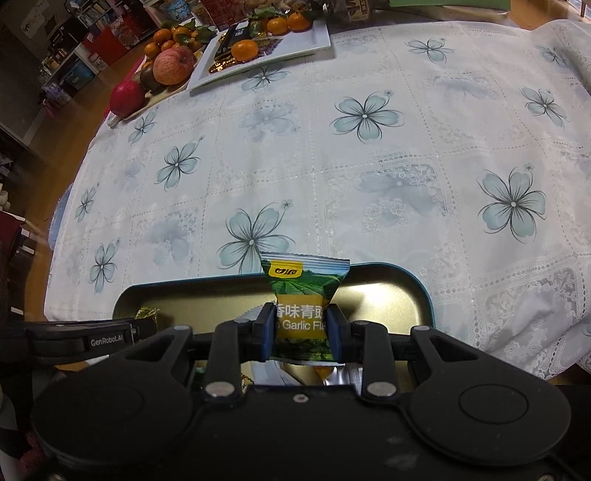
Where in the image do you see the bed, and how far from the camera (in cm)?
No bed visible.
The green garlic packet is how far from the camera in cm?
14 cm.
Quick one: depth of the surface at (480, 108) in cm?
24 cm.
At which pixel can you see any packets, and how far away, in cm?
(333, 372), 17 cm
